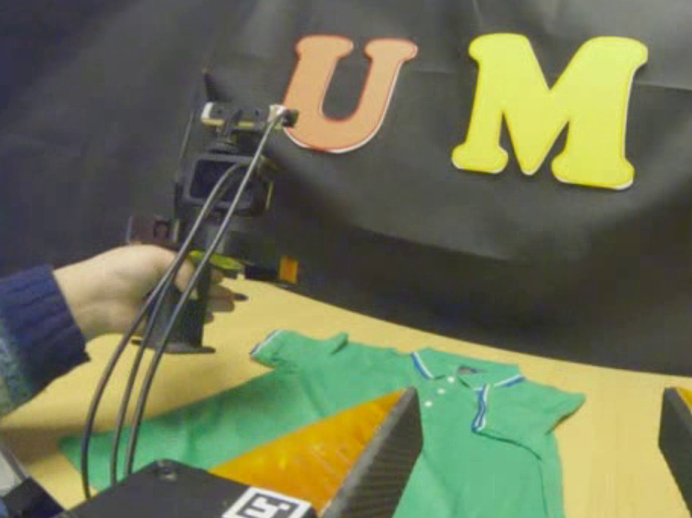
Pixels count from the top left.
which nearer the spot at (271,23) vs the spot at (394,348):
The spot at (394,348).
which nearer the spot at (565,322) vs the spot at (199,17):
The spot at (565,322).
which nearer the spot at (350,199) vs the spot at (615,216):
The spot at (615,216).
